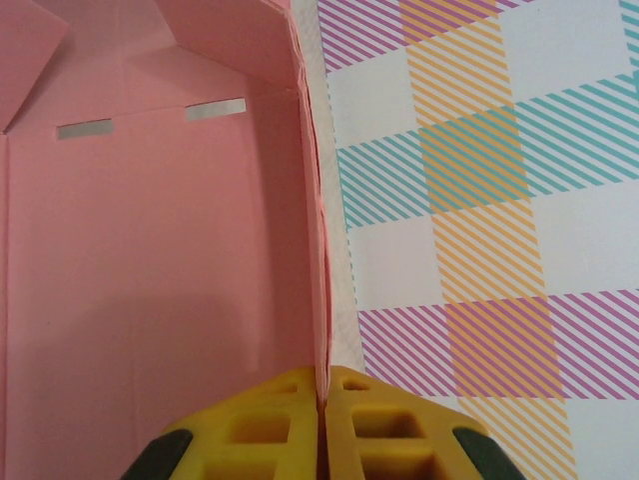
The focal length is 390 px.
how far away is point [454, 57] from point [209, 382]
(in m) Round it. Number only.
0.37
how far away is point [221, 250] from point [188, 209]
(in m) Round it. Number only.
0.02
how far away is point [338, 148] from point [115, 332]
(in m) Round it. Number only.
0.33
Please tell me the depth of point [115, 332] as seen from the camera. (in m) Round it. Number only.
0.14
